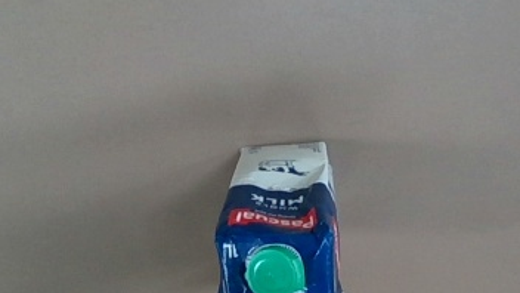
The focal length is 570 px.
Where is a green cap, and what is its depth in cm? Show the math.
Location: (274, 268)
Edges: (249, 285), (300, 259)
Span in the image = √((300 − 249)² + (285 − 259)²) = 57 px
Actual span ≈ 3.3 cm
Distance from the camera = focal length × actual span ÷ span in the image = 570 × 3.3 ÷ 57 = 33.0 cm
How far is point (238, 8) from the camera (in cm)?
47.1
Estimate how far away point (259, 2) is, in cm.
46.9
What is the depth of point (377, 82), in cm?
48.9
